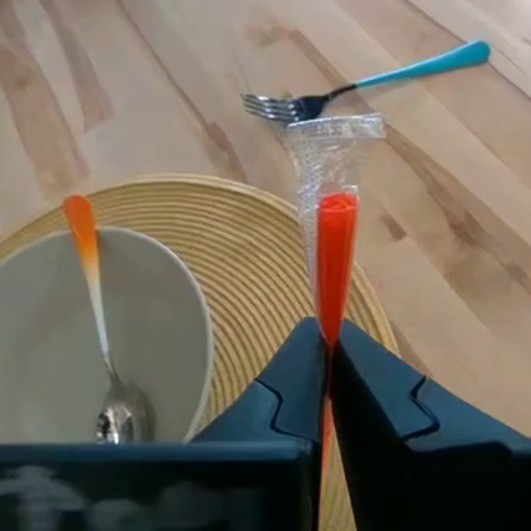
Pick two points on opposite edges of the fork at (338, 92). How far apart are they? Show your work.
Real size ~ 19.4 cm
Endpoints: (250, 113), (487, 58)
Size in pixels = sqrt((487 - 250)**2 + (113 - 58)**2) = 243 px
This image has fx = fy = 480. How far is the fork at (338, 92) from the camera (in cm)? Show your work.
Depth = focal length * real size / size in pixels = 480 * 19.4 / 243 = 38.3 cm
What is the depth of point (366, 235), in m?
0.333
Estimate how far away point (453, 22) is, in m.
0.402
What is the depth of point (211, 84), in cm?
41.6
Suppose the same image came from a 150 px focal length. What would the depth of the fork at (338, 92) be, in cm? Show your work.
Depth = focal length * real size / size in pixels = 150 * 19.4 / 243 = 12.0 cm
